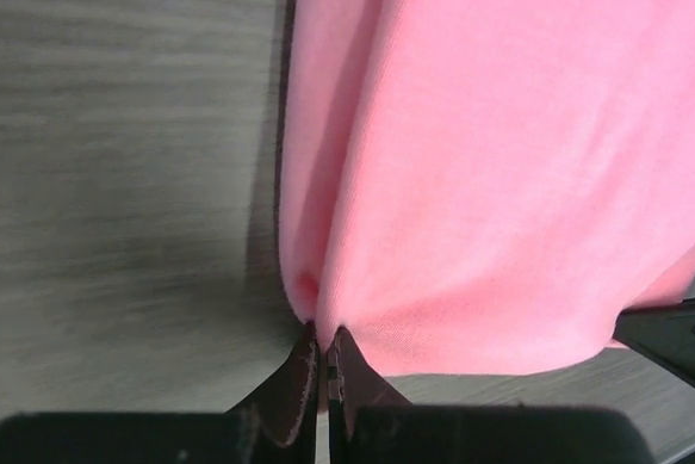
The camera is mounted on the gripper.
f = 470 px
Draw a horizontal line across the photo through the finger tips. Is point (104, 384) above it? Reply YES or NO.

NO.

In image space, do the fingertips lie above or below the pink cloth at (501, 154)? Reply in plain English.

In the picture, the fingertips are below the pink cloth at (501, 154).

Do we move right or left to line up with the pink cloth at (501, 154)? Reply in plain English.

From what I can see, right.

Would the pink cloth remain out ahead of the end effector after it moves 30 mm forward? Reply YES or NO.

YES

